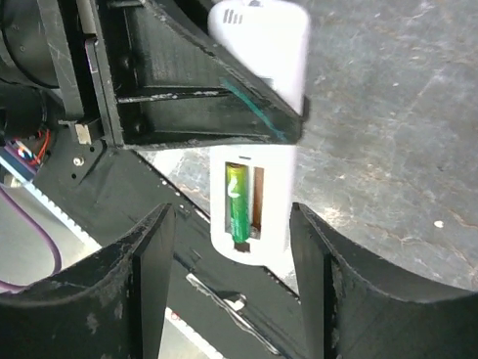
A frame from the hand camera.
Within 4 centimetres, is the end effector aimed at the green battery seen at x=237, y=173?
Answer:
Yes.
What's the remaining forward stroke to the green battery seen at x=237, y=173? Tell me briefly.
Answer:
4 centimetres or so.
